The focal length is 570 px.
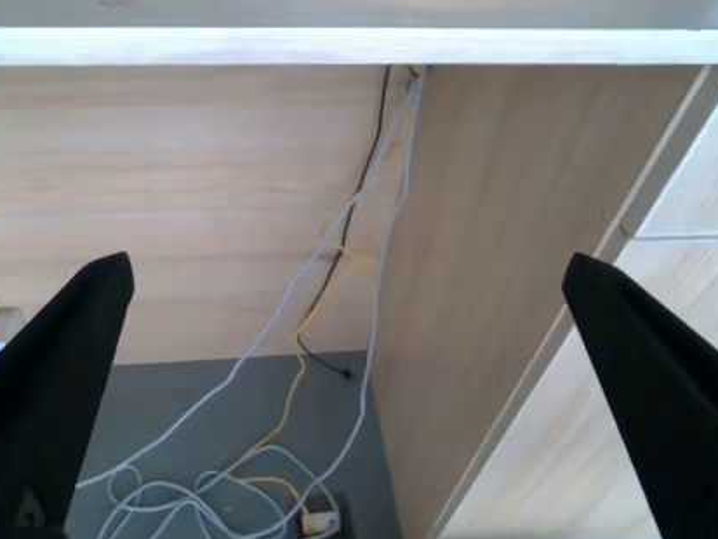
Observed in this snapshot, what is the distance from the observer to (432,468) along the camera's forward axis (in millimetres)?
860

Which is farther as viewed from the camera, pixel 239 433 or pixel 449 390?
pixel 239 433

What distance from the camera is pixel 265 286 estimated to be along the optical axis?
1.09 m

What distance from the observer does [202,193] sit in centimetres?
92.2

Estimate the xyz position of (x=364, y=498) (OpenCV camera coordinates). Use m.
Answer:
(0.010, 0.434, 1.072)

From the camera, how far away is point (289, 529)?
1018 millimetres

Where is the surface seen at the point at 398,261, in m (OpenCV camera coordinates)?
(0.067, -0.009, 0.981)

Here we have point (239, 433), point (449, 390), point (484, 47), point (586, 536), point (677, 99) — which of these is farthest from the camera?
point (239, 433)

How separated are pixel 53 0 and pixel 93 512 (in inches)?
39.86

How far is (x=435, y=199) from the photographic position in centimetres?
79.7

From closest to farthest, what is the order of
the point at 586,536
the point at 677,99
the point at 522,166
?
1. the point at 677,99
2. the point at 522,166
3. the point at 586,536

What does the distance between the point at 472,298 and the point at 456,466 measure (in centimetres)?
23.5

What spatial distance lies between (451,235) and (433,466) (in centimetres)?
34.9

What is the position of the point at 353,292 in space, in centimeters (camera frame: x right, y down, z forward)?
(-1.0, 5.1, 113.9)

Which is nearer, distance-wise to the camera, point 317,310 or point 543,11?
point 543,11

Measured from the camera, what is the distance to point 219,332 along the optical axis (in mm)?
1171

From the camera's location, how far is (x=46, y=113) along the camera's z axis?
30.81 inches

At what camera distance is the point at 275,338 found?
3.969 ft

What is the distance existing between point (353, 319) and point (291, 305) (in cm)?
13.8

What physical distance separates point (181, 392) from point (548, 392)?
0.83m

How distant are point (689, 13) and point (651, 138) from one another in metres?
0.15

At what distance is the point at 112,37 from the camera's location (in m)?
0.21

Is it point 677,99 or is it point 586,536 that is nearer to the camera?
point 677,99
